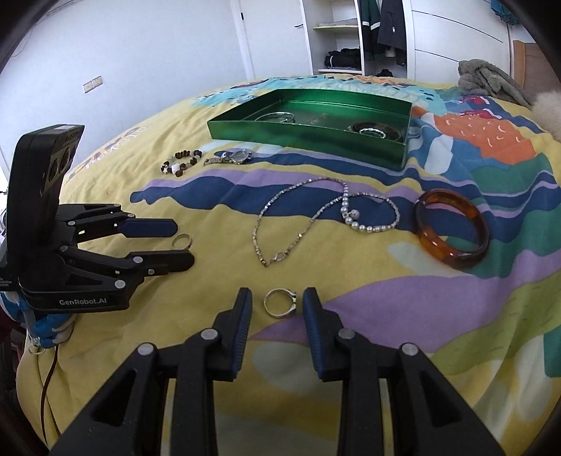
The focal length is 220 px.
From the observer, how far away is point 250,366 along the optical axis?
0.10m

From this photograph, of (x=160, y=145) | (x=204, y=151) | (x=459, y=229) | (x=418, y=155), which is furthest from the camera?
(x=160, y=145)

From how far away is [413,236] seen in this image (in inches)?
5.39

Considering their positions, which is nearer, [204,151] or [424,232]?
[424,232]

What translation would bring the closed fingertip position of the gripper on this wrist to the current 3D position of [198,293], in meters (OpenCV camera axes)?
(-0.056, 0.004, 0.010)

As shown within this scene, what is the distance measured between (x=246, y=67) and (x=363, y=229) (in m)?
2.78

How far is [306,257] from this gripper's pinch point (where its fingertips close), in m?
0.03

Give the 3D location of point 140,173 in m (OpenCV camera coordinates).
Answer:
(-0.243, -0.110, 0.314)

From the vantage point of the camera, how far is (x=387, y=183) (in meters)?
0.18

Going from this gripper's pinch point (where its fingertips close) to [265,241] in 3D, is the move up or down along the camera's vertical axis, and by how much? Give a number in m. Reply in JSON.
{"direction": "up", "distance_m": 0.033}

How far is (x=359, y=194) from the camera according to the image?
176 mm

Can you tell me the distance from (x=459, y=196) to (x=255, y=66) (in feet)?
8.91

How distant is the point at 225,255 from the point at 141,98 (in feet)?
6.62

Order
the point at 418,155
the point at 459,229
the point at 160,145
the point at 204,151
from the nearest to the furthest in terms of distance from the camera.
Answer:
the point at 459,229 → the point at 418,155 → the point at 204,151 → the point at 160,145

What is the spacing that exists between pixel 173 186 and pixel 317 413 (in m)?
0.27

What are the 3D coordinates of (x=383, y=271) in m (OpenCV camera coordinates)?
(0.067, 0.023, 0.125)

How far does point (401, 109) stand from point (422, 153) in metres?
0.18

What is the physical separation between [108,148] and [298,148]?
0.77 meters

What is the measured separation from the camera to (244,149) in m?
0.27

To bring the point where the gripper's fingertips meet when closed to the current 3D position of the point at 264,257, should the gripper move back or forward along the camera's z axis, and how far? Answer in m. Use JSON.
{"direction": "forward", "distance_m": 0.023}

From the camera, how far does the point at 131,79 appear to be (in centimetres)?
112.4

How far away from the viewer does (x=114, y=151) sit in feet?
1.68

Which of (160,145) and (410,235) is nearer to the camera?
(410,235)

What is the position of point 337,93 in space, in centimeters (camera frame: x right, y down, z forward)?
(12.2, -28.8, 35.2)

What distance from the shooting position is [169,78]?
1416 millimetres

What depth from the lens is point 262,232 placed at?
0.555 ft

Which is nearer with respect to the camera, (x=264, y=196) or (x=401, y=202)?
(x=401, y=202)
